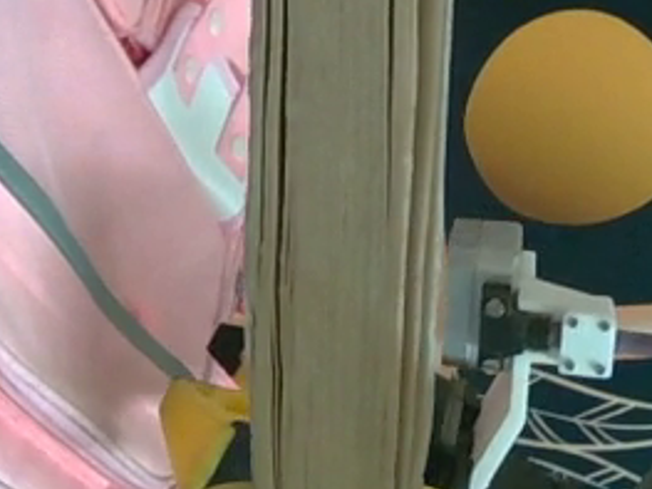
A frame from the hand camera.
### Is it the case that point (107, 336) lies farther from the camera than point (474, 174)? Yes or no?
No

### Distance of point (474, 174) relative to point (281, 100) (cm)?
Approximately 78.0 cm

### Estimate how far from the lens point (467, 251) is. Report lengths in cm.
Approximately 30.7 cm

### How far away from the viewer does point (303, 309) sit (cm)?
Approximately 6.5 cm

### I'd like the distance from the camera to point (380, 304). Report lengths in cm.
Approximately 6.5 cm

### What depth does the camera see point (648, 28) at (cm)?
Approximately 79.6 cm

### What's the distance from my viewpoint to point (281, 100) (cm)?
Approximately 6.4 cm

